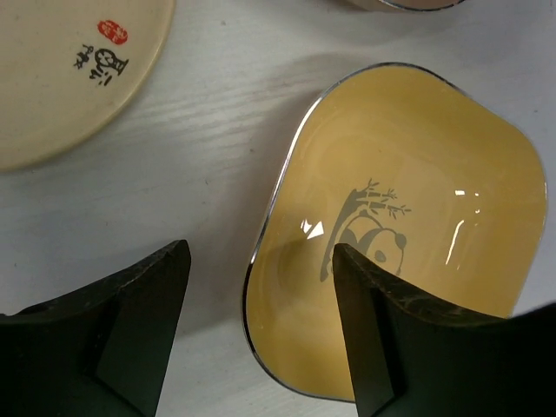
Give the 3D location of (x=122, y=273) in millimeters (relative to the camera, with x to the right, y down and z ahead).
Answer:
(-46, 19, 104)

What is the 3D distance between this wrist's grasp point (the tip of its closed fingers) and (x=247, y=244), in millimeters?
13

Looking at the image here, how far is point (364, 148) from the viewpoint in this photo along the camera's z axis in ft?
0.549

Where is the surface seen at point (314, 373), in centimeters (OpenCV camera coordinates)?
(2.0, 7.3, 15.2)

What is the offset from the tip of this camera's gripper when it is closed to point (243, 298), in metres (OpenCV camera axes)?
(-0.008, 0.023, 0.009)

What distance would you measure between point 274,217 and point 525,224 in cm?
13.0

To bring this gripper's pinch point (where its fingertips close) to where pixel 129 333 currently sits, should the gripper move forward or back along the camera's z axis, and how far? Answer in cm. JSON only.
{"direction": "back", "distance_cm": 5.9}

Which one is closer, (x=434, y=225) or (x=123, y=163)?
(x=123, y=163)

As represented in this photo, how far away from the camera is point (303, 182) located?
162mm

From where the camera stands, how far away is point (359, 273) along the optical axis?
105 millimetres

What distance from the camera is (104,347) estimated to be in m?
0.078

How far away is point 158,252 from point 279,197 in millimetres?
60

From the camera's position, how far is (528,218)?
0.173 m

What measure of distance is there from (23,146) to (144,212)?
1.91 inches

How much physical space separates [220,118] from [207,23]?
3.9cm

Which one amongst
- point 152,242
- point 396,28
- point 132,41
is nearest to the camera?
point 132,41

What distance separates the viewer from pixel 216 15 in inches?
5.58

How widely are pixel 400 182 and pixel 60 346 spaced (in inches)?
6.39

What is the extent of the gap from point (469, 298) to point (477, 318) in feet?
0.454

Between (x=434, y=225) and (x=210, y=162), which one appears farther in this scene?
(x=434, y=225)

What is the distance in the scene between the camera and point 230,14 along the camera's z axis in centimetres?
14.3

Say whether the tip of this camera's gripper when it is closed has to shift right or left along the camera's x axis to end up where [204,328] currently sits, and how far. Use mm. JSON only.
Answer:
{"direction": "left", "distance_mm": 26}

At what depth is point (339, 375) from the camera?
6.29 inches

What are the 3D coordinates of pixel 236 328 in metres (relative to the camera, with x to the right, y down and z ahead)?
(-0.017, 0.057, 0.166)

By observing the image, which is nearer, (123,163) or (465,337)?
(465,337)

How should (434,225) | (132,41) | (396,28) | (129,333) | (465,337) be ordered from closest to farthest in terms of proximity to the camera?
(465,337) < (129,333) < (132,41) < (396,28) < (434,225)

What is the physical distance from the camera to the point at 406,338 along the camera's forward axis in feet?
0.218
